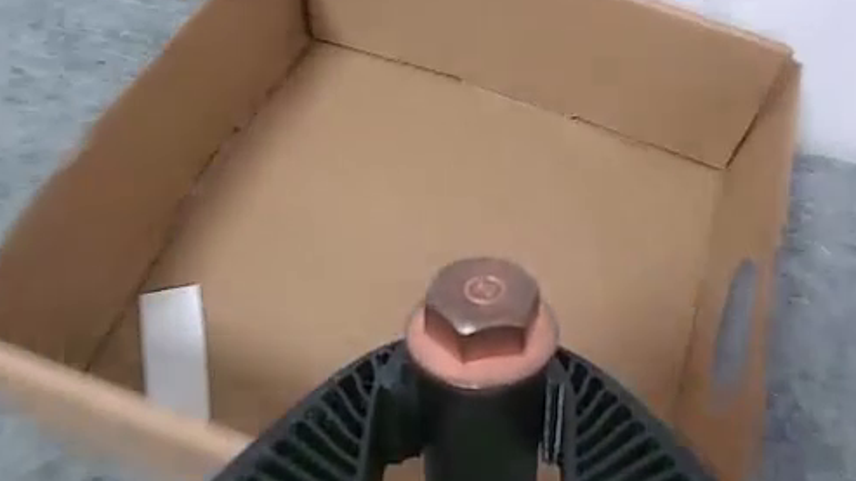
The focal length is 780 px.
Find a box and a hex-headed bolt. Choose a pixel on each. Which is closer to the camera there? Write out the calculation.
Box: pixel (395, 101), depth ≈ 31.5 cm
Hex-headed bolt: pixel (483, 301), depth ≈ 11.3 cm
Compare the depths: 11.3 < 31.5
Answer: hex-headed bolt
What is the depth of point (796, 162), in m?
0.336
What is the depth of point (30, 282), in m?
0.203
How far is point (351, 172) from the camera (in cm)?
29.5
